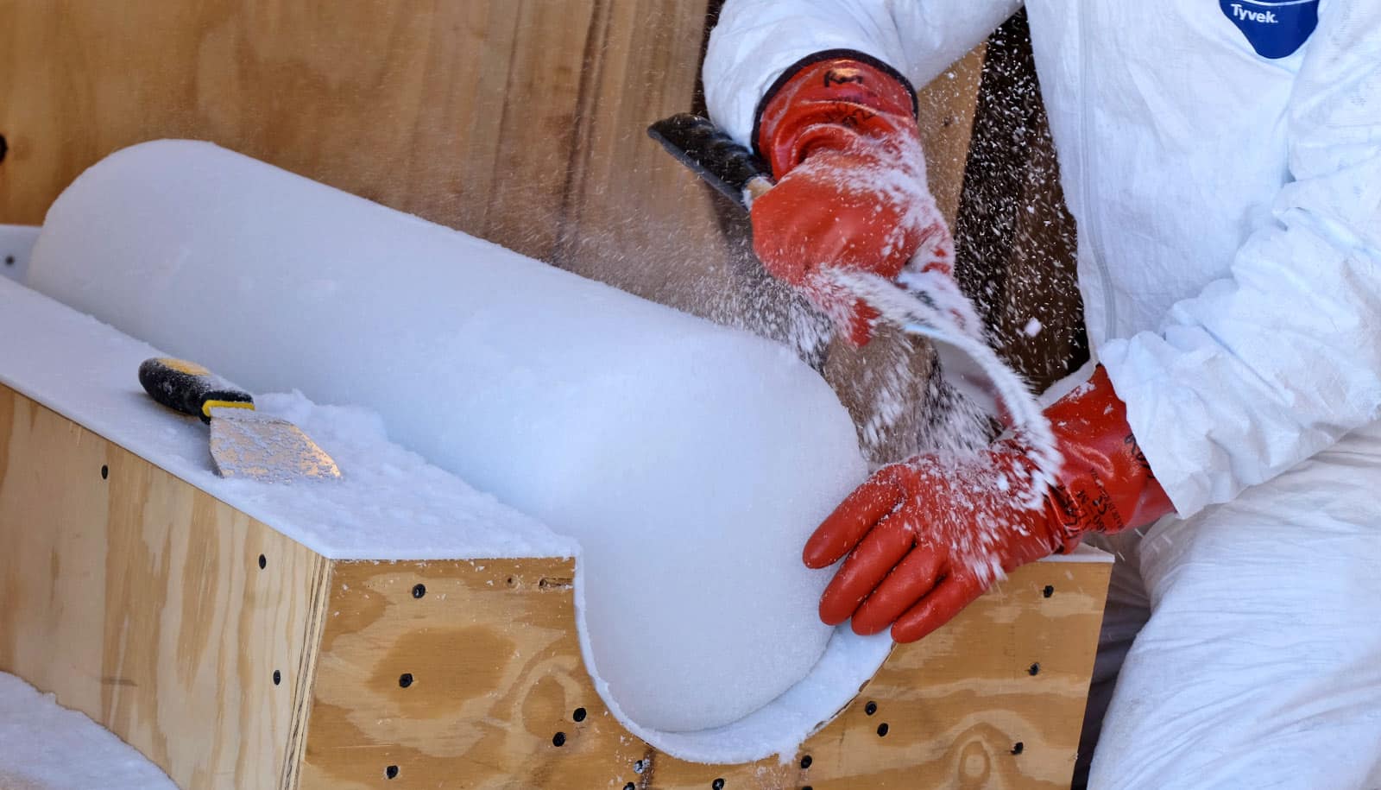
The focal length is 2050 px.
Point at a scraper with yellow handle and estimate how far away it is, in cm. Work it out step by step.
Position in the image: (236, 426)
Opposite edges: (142, 363), (337, 477)
Apparent size = √((337 − 142)² + (477 − 363)²) = 226 px
Physical size ≈ 16.9 cm
Depth = focal length × physical size / apparent size = 2050 × 16.9 / 226 = 153.3 cm
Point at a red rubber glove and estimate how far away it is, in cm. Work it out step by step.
Position in the image: (980, 518)
Opposite edges: (825, 590), (1137, 446)
Apparent size = √((1137 − 825)² + (590 − 446)²) = 344 px
Physical size ≈ 27.8 cm
Depth = focal length × physical size / apparent size = 2050 × 27.8 / 344 = 165.7 cm
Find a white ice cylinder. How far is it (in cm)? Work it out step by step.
Position in the image: (499, 396)
Opposite edges: (91, 168), (823, 583)
Apparent size = √((823 − 91)² + (583 − 168)²) = 841 px
Physical size ≈ 66.6 cm
Depth = focal length × physical size / apparent size = 2050 × 66.6 / 841 = 162.3 cm
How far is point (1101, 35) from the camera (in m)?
1.96
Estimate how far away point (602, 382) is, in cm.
154.4
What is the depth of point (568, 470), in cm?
151.4
